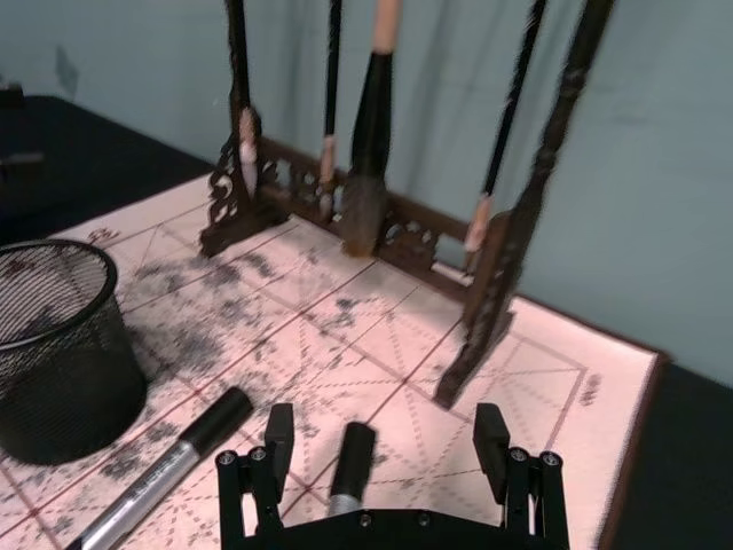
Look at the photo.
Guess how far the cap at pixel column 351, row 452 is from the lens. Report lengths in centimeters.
26.0 centimeters
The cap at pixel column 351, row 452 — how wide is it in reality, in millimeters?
19 millimeters
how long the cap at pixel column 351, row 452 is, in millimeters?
43 millimeters
